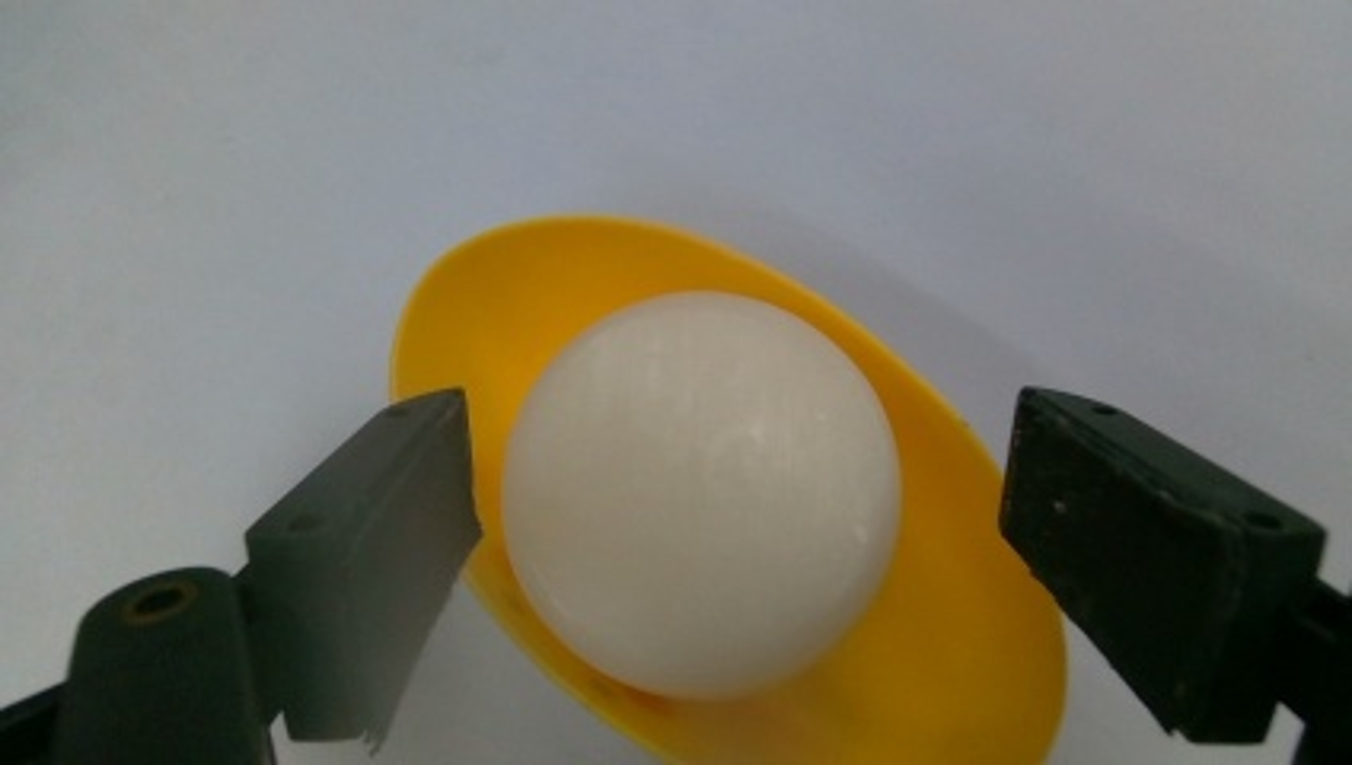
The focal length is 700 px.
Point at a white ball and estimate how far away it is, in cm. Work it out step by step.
Position in the image: (703, 482)
Edge pixels: (701, 294), (701, 696)
Apparent size = 696 - 294 = 402 px
True size ≈ 6.5 cm
Distance from the camera = focal length * true size / apparent size = 700 * 6.5 / 402 = 11.3 cm
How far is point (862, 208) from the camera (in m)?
0.183
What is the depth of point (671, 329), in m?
0.117
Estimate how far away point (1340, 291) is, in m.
0.159
